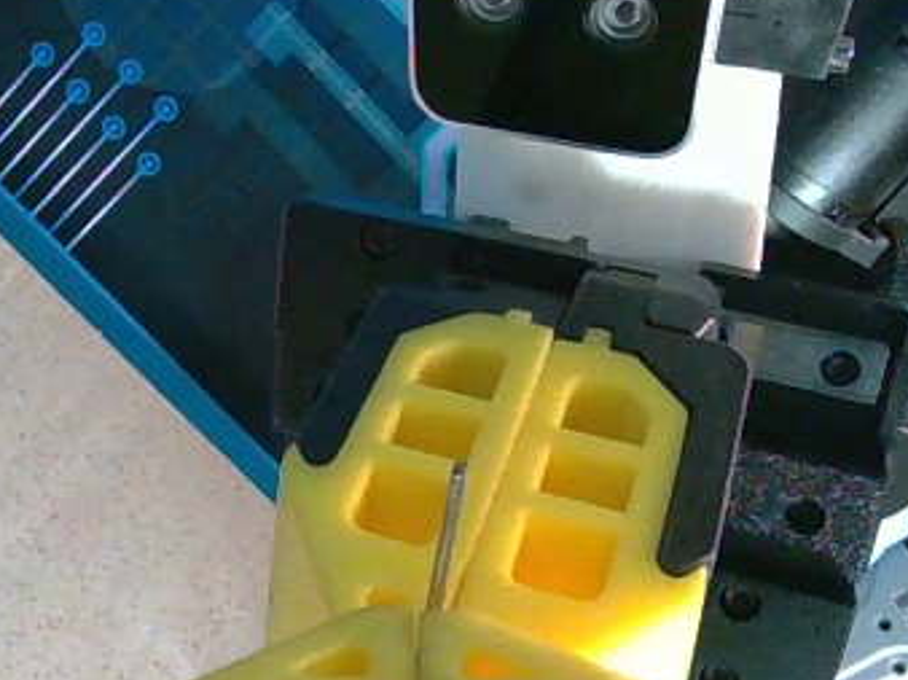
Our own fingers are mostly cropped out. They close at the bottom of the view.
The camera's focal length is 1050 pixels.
forward reach from the jaw tips to the key at [455, 493]:
2 centimeters
